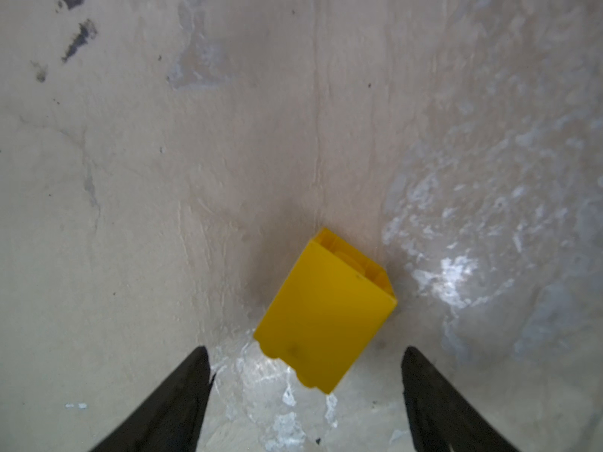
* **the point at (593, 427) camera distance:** 9.6 cm.
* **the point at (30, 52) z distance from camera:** 12.8 cm.
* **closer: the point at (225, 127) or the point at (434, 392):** The point at (434, 392).
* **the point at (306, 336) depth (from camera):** 8.2 cm.
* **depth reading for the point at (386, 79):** 9.7 cm.
